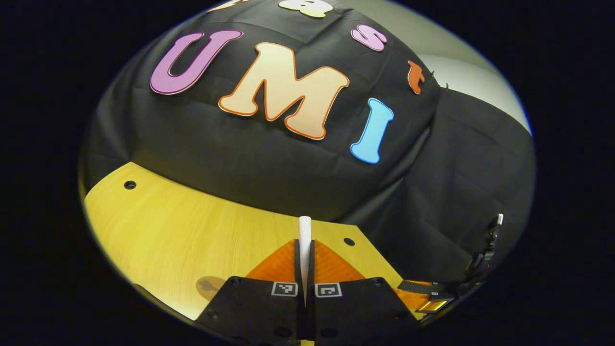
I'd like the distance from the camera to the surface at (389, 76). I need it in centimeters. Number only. 48.0
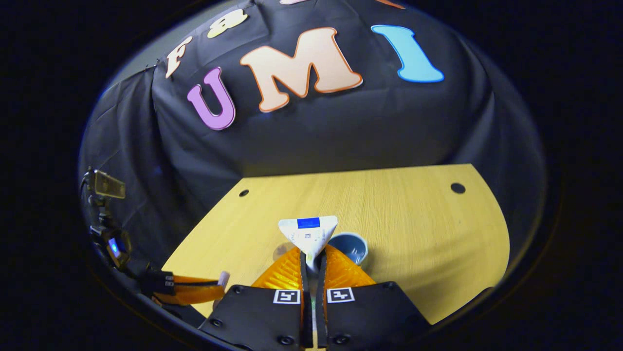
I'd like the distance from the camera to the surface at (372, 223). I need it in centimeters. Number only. 37.4
